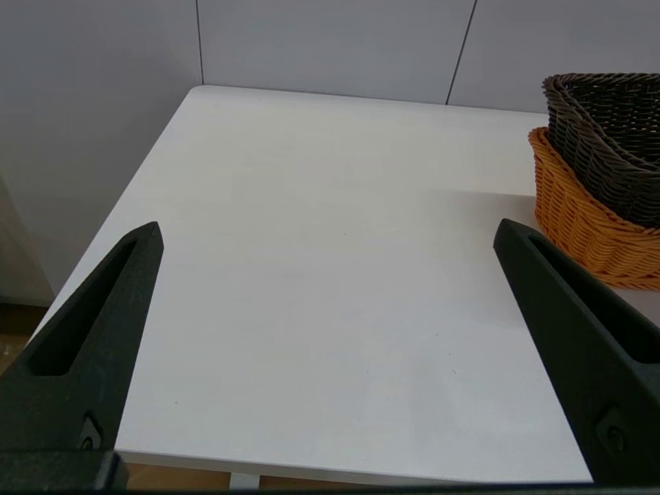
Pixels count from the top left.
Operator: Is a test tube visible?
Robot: No
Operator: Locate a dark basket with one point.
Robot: x=647, y=137
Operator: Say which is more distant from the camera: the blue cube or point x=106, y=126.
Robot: Not in frame
